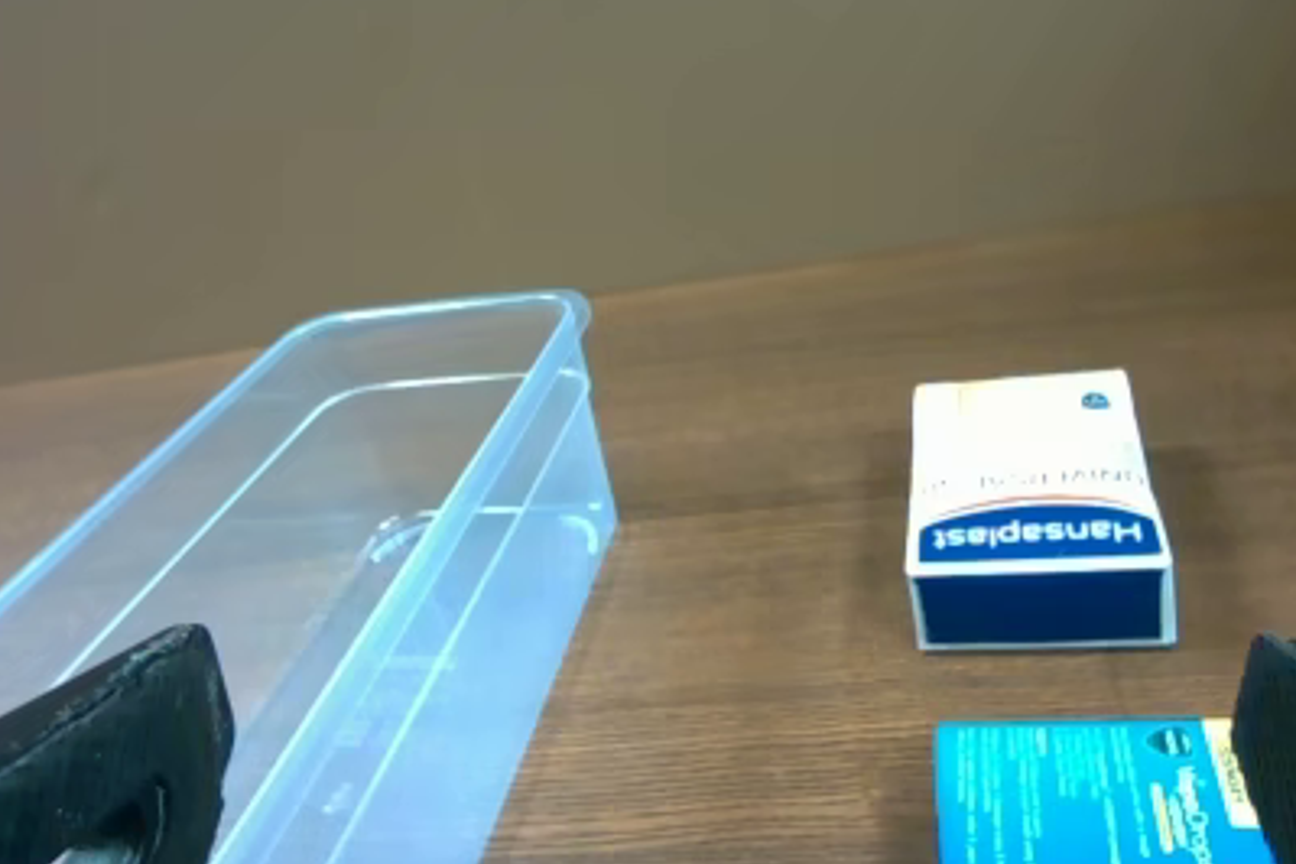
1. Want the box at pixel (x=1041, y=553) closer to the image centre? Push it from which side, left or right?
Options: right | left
right
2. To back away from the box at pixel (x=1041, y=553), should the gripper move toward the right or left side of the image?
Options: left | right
left
